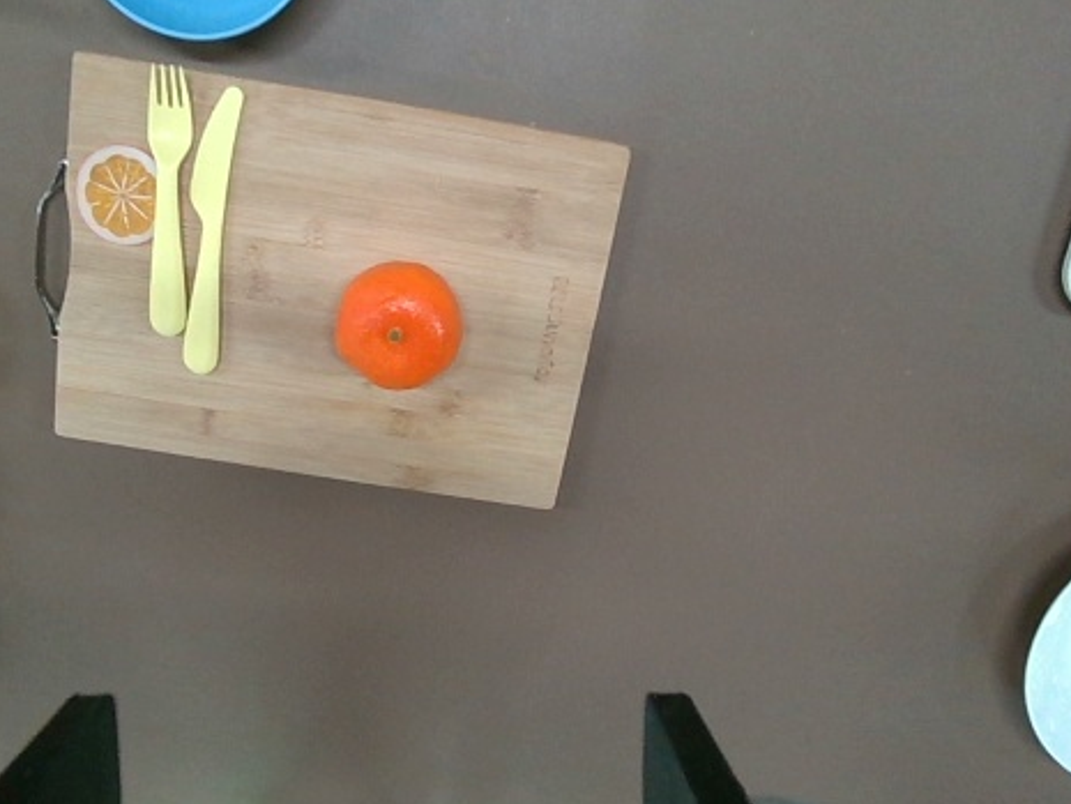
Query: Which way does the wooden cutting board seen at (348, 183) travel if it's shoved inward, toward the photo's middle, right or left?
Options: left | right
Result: right
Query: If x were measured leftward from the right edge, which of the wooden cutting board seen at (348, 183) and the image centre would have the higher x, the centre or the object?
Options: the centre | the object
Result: the object
